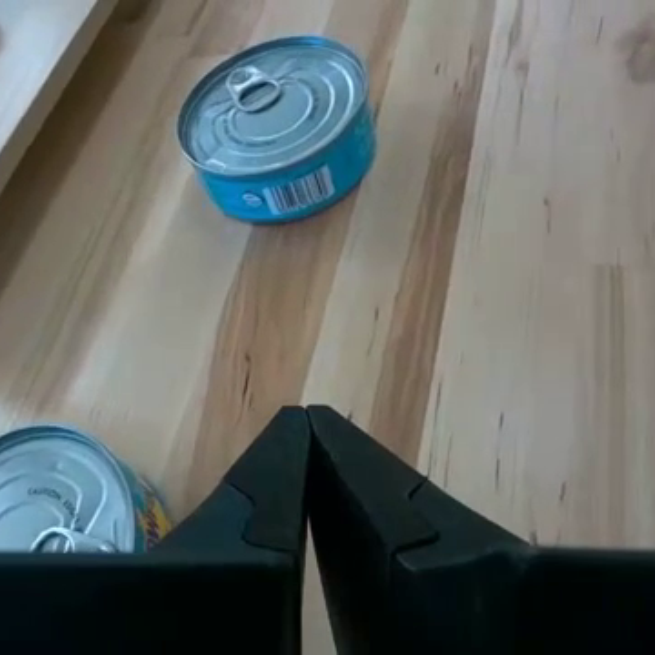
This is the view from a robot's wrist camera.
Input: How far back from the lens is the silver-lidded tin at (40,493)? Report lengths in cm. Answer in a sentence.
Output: The camera depth at the silver-lidded tin at (40,493) is 19.2 centimetres.
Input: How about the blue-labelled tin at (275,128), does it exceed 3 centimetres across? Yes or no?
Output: yes
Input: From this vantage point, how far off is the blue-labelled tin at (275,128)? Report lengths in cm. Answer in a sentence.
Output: The blue-labelled tin at (275,128) appears at a camera distance of 24.5 centimetres.
